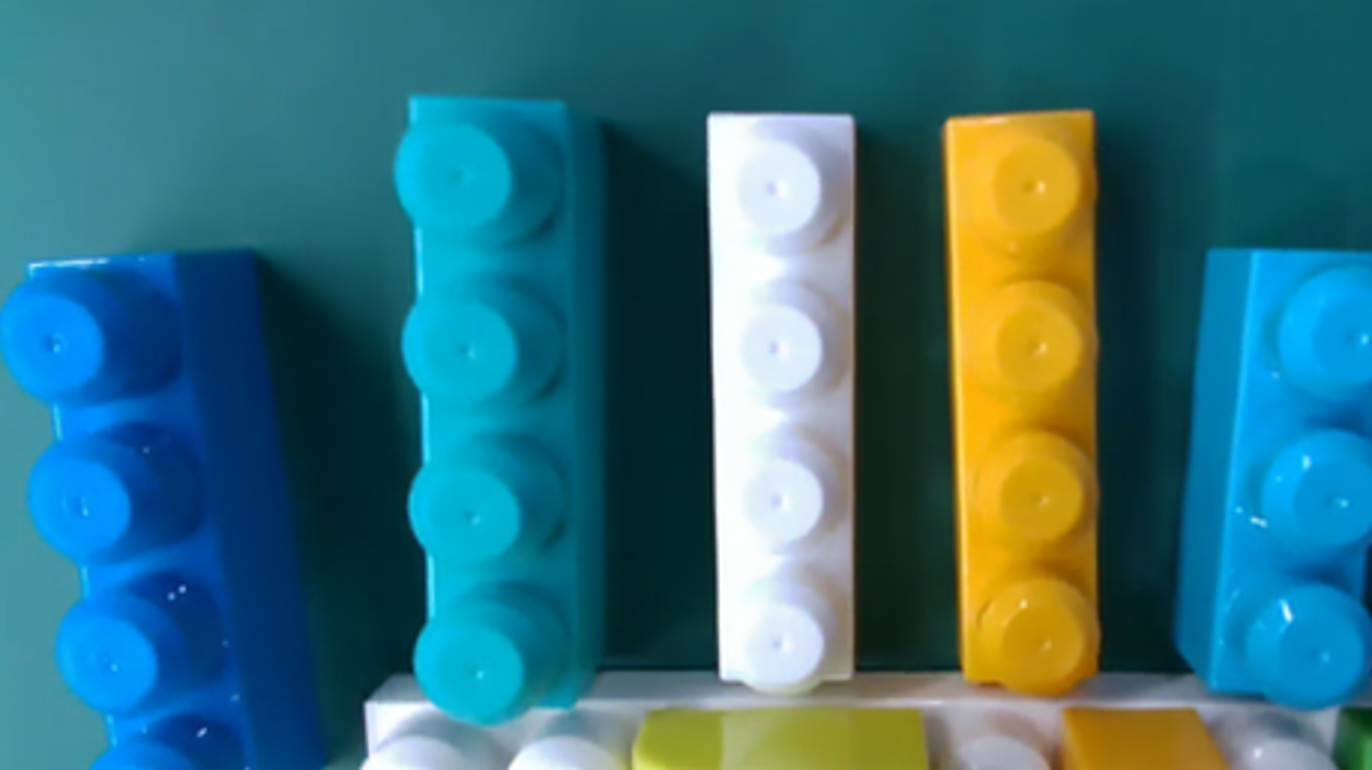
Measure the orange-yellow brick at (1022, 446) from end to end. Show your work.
True size: about 12.1 cm
Edge pixels: (1021, 115), (1024, 690)
Size in pixels = sqrt((1024 - 1021)^2 + (690 - 115)^2) = 575 px
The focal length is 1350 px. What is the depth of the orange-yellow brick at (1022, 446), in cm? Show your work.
Distance from the camera = focal length * true size / size in pixels = 1350 * 12.1 / 575 = 28.4 cm
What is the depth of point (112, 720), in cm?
28.7
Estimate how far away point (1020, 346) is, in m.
0.28
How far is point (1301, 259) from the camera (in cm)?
27.4
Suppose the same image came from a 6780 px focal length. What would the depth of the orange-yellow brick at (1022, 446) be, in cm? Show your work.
Distance from the camera = focal length * true size / size in pixels = 6780 * 12.1 / 575 = 142.7 cm
